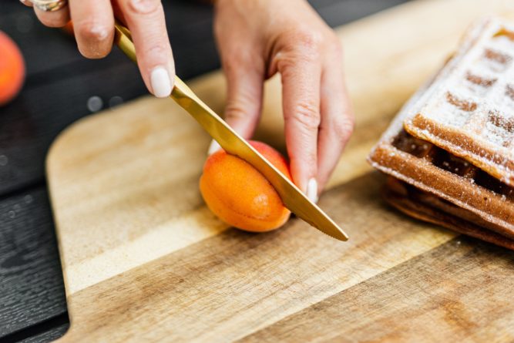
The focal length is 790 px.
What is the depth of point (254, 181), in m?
0.393
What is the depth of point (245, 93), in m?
0.447
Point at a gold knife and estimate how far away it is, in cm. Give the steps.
Position in the image: (241, 149)
Endpoints: (116, 33), (345, 239)
Size in pixels = sqrt((345 - 116)^2 + (239 - 33)^2) = 308 px
Physical size: about 15.2 cm
Distance from the camera = focal length * physical size / size in pixels = 790 * 15.2 / 308 = 39.0 cm
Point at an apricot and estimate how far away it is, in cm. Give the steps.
Position in the image: (244, 190)
Endpoints: (206, 160), (283, 223)
Size in pixels = sqrt((283 - 206)^2 + (223 - 160)^2) = 99 px
Physical size: about 5.0 cm
Distance from the camera = focal length * physical size / size in pixels = 790 * 5.0 / 99 = 39.9 cm
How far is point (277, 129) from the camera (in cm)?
48.5
